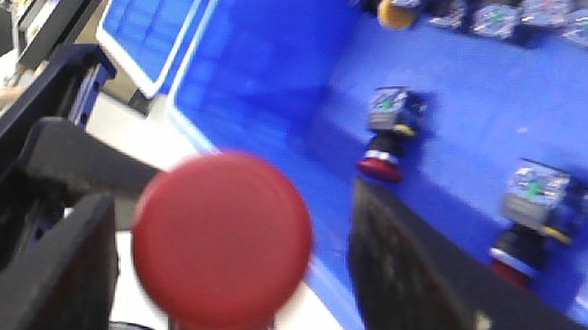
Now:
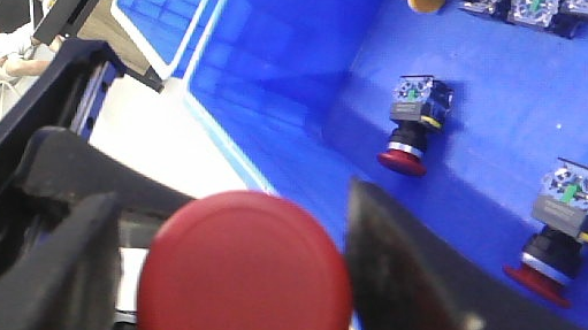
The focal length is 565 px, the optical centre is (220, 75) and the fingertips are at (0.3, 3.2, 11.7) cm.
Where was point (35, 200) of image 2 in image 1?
[35, 184]
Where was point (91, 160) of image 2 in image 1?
[88, 145]
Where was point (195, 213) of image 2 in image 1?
[183, 171]
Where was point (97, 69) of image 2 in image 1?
[90, 70]
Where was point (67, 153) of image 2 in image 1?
[65, 139]
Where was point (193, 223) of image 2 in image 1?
[182, 180]
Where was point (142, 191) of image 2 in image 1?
[134, 171]
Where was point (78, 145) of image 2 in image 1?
[76, 132]
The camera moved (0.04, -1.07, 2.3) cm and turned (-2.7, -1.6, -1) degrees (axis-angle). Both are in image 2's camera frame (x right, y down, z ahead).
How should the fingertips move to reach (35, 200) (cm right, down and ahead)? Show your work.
Same point in image 1: (35, 184)
Lens distortion: small
Without the rotation = (35, 184) rotated by (2.7, 1.6, 1) degrees = (52, 153)
Parallax in y = 153 - 200 = -47 px
Pixels from centre = 153 - 75 = 78 px
Depth = (focal length * move down - pixels from centre * move ahead) / parallax = (565 * (-1.07) - 78 * 2.3) / (-47) = (-604.55 - 179.4) / (-47) = -783.95 / (-47) = 16.7 cm
Right of the camera = (x - centre x) * depth / focal length = (35 - 220) * 16.7 / 565 = -5.5 cm
Down from the camera = (y - centre y) * depth / focal length = (200 - 75) * 16.7 / 565 = 3.7 cm
Offset = (right, down, depth) - fingertips = (-5.5, 3.7, 16.7) - (0.3, 3.2, 11.7) = (-5.8, 0.5, 5.0) cm
Would the fingertips close on that exact spot? no
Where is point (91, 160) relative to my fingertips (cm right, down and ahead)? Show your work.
Same point in image 1: (88, 145)
Lens distortion: small
Without the rotation = (88, 145) rotated by (2.7, 1.6, 1) degrees = (104, 116)
Parallax in y = 116 - 160 = -44 px
Pixels from centre = 116 - 75 = 41 px
Depth = (focal length * move down - pixels from centre * move ahead) / parallax = (565 * (-1.07) - 41 * 2.3) / (-44) = (-604.55 - 94.3) / (-44) = -698.85 / (-44) = 15.9 cm
Right of the camera = (x - centre x) * depth / focal length = (91 - 220) * 15.9 / 565 = -3.6 cm
Down from the camera = (y - centre y) * depth / focal length = (160 - 75) * 15.9 / 565 = 2.4 cm
Offset = (right, down, depth) - fingertips = (-3.6, 2.4, 15.9) - (0.3, 3.2, 11.7) = (-3.9, -0.8, 4.2) cm
Would the fingertips close on that exact spot? no
